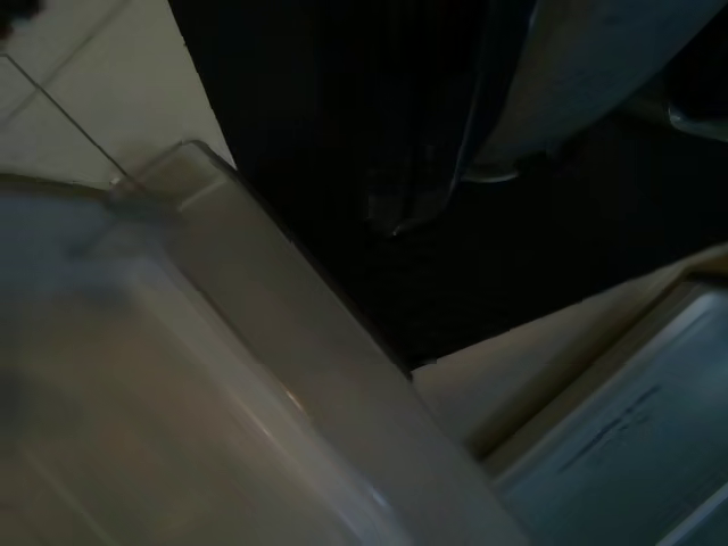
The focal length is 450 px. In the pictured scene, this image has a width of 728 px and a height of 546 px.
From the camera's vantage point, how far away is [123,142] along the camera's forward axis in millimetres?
646

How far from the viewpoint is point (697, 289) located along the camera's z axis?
65.0 centimetres

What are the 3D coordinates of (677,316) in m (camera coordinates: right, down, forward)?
(0.469, 0.051, 0.663)

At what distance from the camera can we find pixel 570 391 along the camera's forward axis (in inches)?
26.91

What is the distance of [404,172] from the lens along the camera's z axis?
0.249 feet

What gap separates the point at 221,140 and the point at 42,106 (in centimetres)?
25.9

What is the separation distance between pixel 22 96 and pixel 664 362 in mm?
983

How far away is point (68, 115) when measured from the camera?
640 mm

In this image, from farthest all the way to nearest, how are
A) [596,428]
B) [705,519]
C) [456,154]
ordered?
1. [596,428]
2. [705,519]
3. [456,154]

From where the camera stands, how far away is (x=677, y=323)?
0.658 meters

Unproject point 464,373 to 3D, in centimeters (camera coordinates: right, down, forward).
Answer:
(16.0, 14.4, 70.9)

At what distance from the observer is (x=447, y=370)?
0.705 m

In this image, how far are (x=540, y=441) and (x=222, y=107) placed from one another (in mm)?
669

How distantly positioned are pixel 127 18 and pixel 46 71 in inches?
5.48

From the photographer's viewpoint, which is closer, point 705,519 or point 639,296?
point 705,519

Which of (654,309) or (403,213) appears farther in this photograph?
(654,309)

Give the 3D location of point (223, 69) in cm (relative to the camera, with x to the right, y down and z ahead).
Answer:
(-19.6, -29.9, 62.8)

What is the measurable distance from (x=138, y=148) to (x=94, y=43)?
152 millimetres

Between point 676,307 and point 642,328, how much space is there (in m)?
0.055

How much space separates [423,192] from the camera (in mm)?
81

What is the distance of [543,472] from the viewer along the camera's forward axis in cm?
61.8

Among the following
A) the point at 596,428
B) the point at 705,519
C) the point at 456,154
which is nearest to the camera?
the point at 456,154
